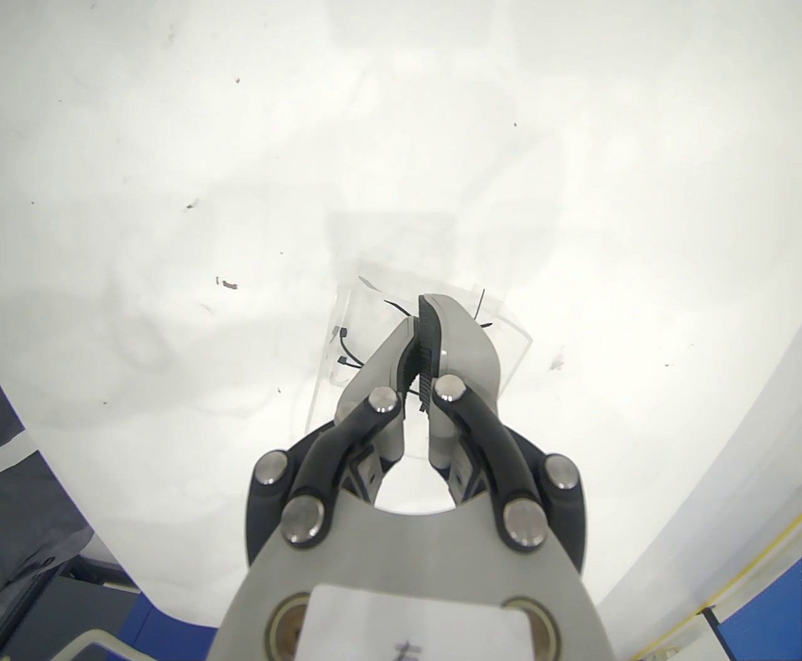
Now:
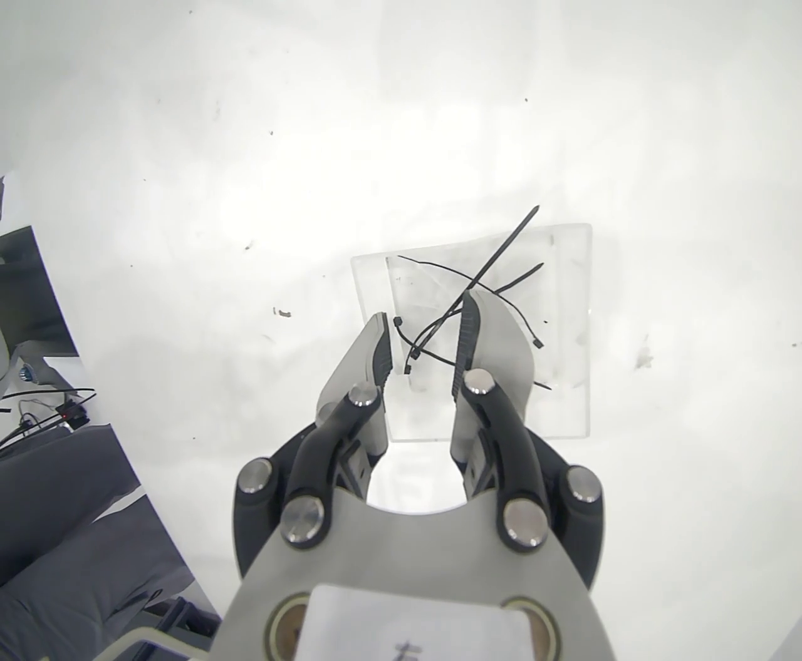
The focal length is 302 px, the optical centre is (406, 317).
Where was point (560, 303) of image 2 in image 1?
[501, 313]
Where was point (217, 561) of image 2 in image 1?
[128, 523]
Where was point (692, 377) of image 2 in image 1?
[587, 383]
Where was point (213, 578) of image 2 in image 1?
[124, 537]
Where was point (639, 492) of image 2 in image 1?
hidden
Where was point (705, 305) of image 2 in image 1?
[610, 329]
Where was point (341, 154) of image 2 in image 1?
[318, 128]
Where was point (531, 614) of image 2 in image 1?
on the gripper
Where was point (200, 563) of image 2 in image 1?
[109, 524]
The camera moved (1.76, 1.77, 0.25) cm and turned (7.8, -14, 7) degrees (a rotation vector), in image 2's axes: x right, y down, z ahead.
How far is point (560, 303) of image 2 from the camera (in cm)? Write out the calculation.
In image 1: (501, 313)
Lens distortion: small
Without the rotation = (501, 313) rotated by (-7.8, 14, -7) degrees = (593, 338)
Disparity in y = 338 − 303 = 35 px
Pixels from centre = 338 − 317 = 21 px
Depth = (focal length × move down − pixels from centre × move ahead) / disparity = (302 × 1.77 − 21 × 0.25) / 35 = (534.54 − 5.25) / 35 = 529.29 / 35 = 15.1 cm
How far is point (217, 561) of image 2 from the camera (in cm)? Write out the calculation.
In image 1: (128, 523)
Lens distortion: too large to triangulate
Estimated depth ≈ 29.0 cm
